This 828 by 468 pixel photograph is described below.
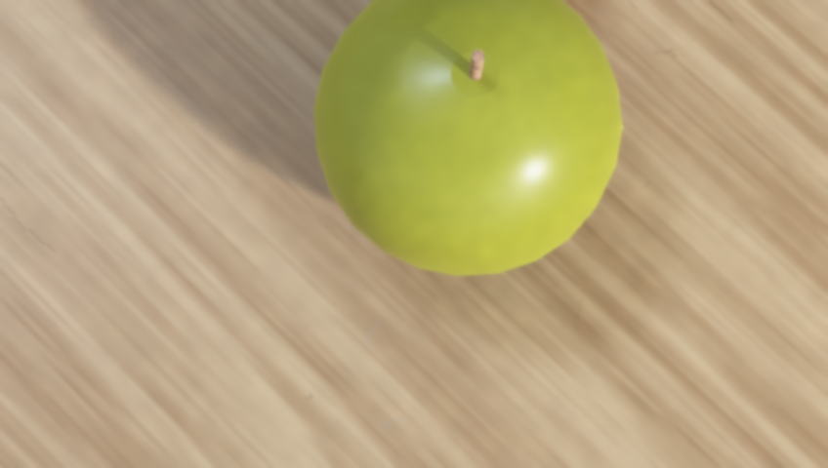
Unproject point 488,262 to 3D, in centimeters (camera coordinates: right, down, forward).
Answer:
(1.6, 0.6, 28.6)

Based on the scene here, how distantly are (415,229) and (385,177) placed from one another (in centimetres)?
1.3

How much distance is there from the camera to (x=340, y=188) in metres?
0.287

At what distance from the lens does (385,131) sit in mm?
271

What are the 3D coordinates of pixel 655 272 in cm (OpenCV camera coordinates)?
(5.8, 0.9, 32.4)

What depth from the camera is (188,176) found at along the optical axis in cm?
32.8

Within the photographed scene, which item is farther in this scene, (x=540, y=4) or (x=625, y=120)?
(x=625, y=120)

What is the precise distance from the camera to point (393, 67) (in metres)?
0.272

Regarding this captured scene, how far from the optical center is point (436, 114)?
0.880 feet

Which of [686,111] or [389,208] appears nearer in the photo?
[389,208]

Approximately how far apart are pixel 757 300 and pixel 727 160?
0.117ft

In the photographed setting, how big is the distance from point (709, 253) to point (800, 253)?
0.87 inches

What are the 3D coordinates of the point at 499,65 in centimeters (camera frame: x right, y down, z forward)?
(1.7, -3.4, 26.9)

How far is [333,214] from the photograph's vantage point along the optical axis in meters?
0.327

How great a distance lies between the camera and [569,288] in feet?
1.059

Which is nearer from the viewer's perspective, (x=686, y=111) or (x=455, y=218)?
(x=455, y=218)

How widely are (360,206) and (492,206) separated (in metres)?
0.029

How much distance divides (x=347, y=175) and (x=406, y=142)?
0.018 m

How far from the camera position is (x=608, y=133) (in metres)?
0.283

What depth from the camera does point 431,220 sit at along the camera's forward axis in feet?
0.902
